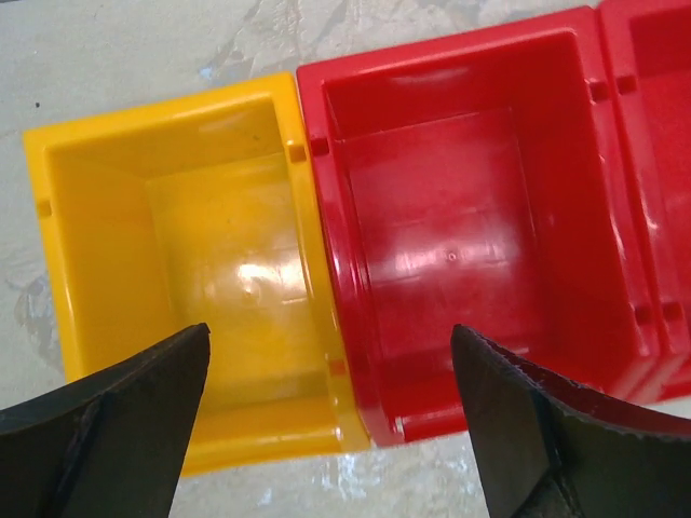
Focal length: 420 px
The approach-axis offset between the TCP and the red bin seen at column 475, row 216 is 10 cm.
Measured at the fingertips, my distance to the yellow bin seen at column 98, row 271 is 12 cm.
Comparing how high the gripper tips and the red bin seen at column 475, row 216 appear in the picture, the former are lower.
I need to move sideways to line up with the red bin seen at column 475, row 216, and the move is 8 cm to the right.
